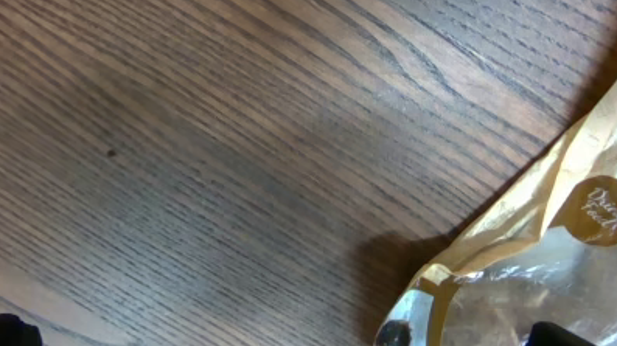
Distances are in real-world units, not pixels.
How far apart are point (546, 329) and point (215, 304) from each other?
13.9cm

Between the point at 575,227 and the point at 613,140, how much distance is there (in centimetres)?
3.1

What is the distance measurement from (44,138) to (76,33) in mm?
42

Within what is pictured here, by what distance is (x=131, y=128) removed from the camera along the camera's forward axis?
7.29 inches

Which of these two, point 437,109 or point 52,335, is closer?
point 437,109

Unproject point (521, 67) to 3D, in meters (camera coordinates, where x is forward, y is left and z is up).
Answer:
(0.181, -0.074, 0.037)

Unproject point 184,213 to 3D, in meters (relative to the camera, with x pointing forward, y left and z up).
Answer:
(0.193, 0.048, -0.016)

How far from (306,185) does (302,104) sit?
0.030m

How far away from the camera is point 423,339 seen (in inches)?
6.73

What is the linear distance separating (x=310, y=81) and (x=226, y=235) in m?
0.067

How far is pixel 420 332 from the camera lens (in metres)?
0.171

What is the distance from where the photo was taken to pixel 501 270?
0.176 m

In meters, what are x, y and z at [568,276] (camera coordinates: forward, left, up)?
(0.172, -0.085, -0.034)

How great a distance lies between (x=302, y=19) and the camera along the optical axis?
176mm

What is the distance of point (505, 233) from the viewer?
7.41 inches

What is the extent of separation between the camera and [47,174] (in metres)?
0.189

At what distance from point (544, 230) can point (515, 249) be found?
12 mm

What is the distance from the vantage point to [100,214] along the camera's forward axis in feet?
0.635

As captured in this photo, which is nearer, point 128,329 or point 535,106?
point 535,106

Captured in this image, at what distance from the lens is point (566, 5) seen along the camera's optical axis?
17.6 cm

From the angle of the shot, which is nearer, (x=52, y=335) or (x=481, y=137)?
(x=481, y=137)
